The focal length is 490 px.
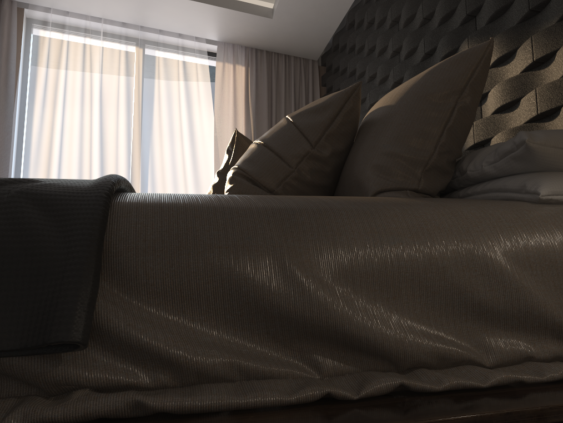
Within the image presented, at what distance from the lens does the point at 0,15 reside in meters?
3.83

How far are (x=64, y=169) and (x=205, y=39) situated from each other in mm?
1636

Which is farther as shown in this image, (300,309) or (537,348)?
(537,348)

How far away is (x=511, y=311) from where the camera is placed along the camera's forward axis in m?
0.80

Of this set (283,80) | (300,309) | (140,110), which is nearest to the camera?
(300,309)

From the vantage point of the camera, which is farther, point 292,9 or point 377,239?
point 292,9

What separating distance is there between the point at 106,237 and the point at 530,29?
5.62 feet

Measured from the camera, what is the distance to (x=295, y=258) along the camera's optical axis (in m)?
0.76

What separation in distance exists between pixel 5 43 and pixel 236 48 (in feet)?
5.65

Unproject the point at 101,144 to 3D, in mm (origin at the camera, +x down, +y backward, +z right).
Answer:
(-518, -3960, -1385)

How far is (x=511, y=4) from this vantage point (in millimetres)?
1837

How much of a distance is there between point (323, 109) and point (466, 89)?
42 cm

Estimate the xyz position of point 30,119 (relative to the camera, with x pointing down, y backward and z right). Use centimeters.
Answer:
(-68, -381, -183)

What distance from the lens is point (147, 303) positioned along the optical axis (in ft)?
2.38

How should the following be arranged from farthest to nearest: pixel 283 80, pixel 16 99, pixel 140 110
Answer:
pixel 283 80, pixel 140 110, pixel 16 99

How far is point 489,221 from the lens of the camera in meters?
0.88

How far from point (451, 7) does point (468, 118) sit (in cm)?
118

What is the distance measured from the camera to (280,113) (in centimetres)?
449

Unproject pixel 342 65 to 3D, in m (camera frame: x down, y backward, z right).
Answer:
(-1.17, -3.90, 0.50)

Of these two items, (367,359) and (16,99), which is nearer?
(367,359)

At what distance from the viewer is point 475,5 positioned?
2.06m

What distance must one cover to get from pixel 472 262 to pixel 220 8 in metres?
3.51

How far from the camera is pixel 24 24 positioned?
4.00 m
